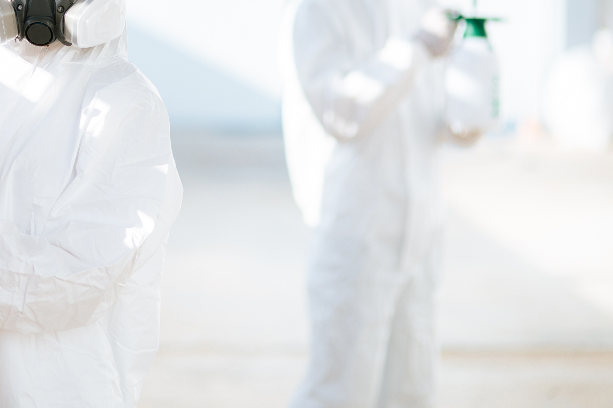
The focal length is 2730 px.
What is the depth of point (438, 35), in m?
5.387
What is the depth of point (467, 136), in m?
5.425
